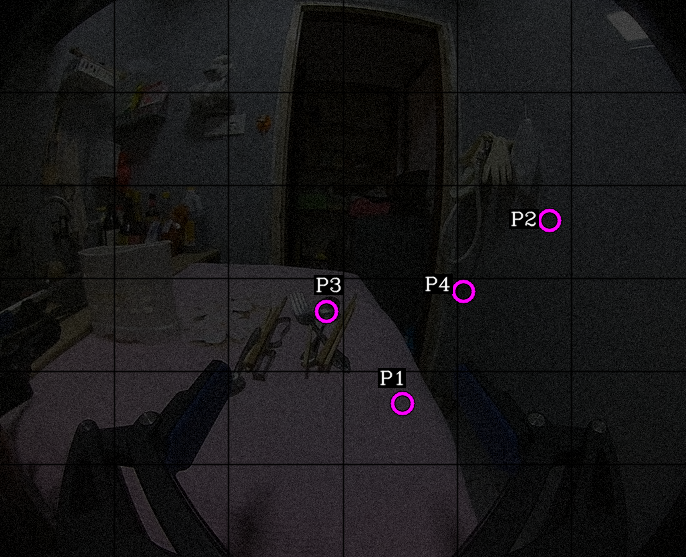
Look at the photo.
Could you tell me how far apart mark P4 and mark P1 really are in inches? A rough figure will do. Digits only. 39
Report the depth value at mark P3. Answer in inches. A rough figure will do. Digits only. 15
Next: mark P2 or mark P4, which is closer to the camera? mark P2
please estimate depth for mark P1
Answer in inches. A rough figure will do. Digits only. 9
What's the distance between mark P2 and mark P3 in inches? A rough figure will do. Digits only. 28
